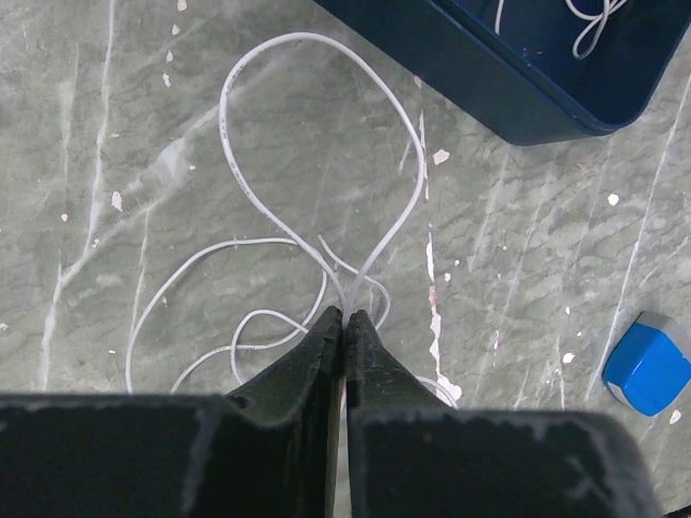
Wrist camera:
For point (411, 29) versus point (383, 228), closer to the camera is point (411, 29).
The z-distance from the camera to point (51, 96) is 17.9 centimeters.
The image puts point (343, 149) at a depth of 21.2 centimeters.
From the lens, point (132, 45) is about 18.4 centimeters away.
